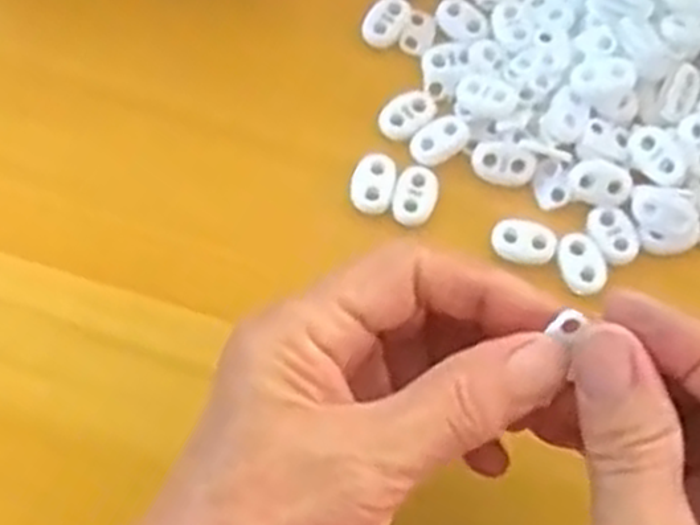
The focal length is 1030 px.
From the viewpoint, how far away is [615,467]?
0.250 metres

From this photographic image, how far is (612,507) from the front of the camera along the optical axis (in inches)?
9.71

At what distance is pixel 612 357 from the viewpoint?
0.259 metres

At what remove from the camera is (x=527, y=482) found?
0.314 m

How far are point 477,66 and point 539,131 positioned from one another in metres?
0.034

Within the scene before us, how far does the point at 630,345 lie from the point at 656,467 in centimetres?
3.0

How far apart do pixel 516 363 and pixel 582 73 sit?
0.485 ft

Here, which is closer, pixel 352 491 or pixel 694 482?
pixel 352 491

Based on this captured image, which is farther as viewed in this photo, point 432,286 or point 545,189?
point 545,189

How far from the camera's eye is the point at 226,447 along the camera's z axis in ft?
0.826

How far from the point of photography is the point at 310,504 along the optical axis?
0.242m

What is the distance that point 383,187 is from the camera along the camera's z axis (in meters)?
0.368

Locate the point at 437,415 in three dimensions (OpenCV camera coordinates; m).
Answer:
(0.022, 0.038, 0.254)

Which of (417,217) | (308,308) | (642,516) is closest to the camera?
(642,516)

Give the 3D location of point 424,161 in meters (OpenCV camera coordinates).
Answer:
(0.027, -0.036, 0.372)

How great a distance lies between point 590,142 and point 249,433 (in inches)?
7.22

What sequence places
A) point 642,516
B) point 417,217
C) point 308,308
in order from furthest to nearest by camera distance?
point 417,217
point 308,308
point 642,516

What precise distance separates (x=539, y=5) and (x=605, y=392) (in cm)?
18.2

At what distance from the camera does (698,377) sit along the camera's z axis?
0.256 metres

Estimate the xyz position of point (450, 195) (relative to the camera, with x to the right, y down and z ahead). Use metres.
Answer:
(0.036, -0.024, 0.370)

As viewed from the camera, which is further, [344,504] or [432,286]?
[432,286]

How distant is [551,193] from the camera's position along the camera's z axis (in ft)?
1.214

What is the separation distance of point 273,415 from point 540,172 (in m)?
0.163
